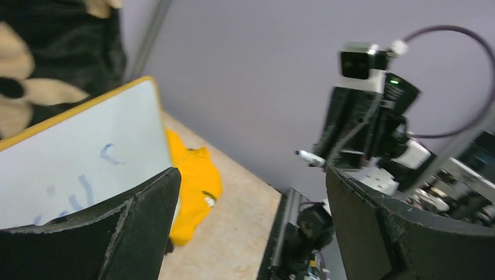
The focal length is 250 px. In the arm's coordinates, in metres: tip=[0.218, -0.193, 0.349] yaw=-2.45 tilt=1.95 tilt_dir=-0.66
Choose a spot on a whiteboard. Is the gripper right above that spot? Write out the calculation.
Whiteboard: at (88, 154)
Going straight down, the gripper lands: below the image
Offset right in the image ≈ -0.135 m
Offset up in the image ≈ 0.116 m
Image right, in the arm's axes = (cos(yaw), sin(yaw)) = (cos(-2.45), sin(-2.45)) = (-0.770, -0.638)
Image up, in the arm's axes = (-sin(yaw), cos(yaw)) = (0.638, -0.770)
Move = offset right × image right + offset up × image up = -0.135 × (-0.770, -0.638) + 0.116 × (0.638, -0.770) = (0.178, -0.003) m
Target = tip + move = (0.218, -0.193) + (0.178, -0.003) = (0.396, -0.196) m
Distance to move = √(0.178² + (-0.003)²) = 0.178 m
Lined up (within 0.02 m)? 0.178 ≥ 0.02, so no
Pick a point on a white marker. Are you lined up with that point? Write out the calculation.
White marker: at (310, 157)
Going straight down, the gripper lands: below the image
Offset right in the image ≈ 0.080 m
Offset up in the image ≈ 0.113 m
Image right, in the arm's axes = (cos(yaw), sin(yaw)) = (cos(-2.45), sin(-2.45)) = (-0.770, -0.638)
Image up, in the arm's axes = (-sin(yaw), cos(yaw)) = (0.638, -0.770)
Move = offset right × image right + offset up × image up = 0.080 × (-0.770, -0.638) + 0.113 × (0.638, -0.770) = (0.010, -0.138) m
Target = tip + move = (0.218, -0.193) + (0.010, -0.138) = (0.228, -0.331) m
Distance to move = √(0.010² + (-0.138)²) = 0.138 m
Lined up (within 0.02 m)? 0.138 ≥ 0.02, so no
